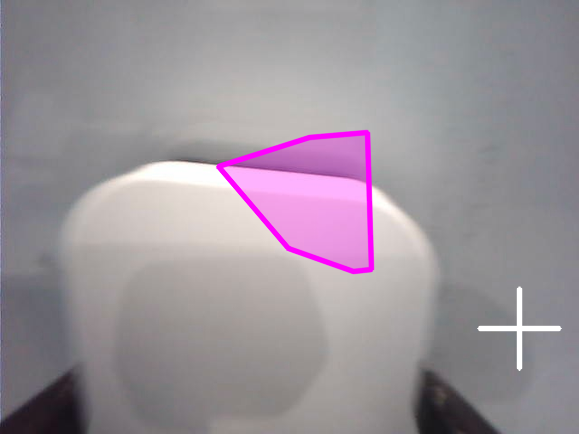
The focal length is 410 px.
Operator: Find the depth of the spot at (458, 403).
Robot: Approximately 8.6 cm.
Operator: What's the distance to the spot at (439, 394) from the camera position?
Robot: Approximately 9.0 cm.
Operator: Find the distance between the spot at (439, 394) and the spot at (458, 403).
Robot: Approximately 0.5 cm.
